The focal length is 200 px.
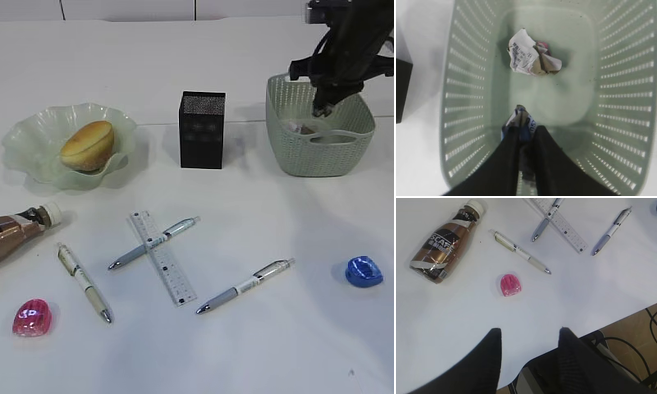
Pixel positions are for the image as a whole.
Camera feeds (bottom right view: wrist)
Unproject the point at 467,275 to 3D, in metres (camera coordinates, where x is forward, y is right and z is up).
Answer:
(0.389, -0.115, 0.028)

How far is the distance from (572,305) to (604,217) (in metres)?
0.209

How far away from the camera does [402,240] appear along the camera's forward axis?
0.378m

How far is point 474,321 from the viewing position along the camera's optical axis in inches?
15.04

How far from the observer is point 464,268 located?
0.389 m

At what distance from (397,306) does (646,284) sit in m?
0.504

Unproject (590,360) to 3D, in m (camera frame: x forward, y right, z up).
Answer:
(0.082, 0.026, -0.029)

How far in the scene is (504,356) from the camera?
0.384 m

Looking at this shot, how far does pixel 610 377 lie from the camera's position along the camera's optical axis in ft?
0.231

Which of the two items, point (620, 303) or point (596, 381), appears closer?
point (596, 381)

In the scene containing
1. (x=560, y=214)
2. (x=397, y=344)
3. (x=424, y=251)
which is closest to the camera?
(x=424, y=251)

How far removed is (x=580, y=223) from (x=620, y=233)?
9.2 centimetres

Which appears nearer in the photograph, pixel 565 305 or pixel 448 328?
pixel 448 328

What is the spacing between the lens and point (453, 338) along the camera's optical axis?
14.70 inches

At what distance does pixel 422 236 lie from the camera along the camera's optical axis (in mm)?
384

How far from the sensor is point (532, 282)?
406 millimetres

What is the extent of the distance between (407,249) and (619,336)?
129.2 cm

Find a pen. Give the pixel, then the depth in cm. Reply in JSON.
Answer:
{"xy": [520, 252], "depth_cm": 40.0}

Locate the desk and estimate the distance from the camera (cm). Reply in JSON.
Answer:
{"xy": [457, 308], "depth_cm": 38.0}
